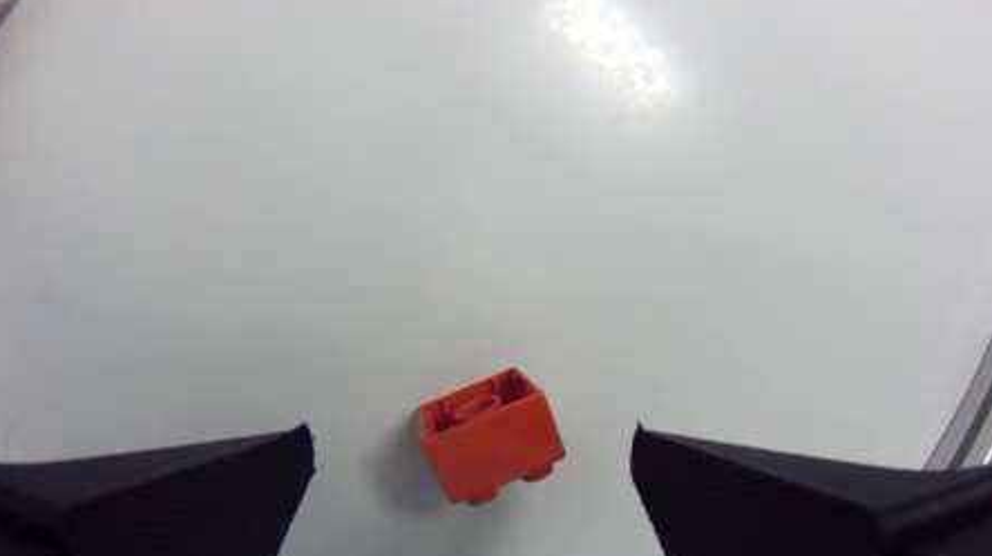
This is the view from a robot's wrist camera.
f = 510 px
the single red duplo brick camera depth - 5 inches.
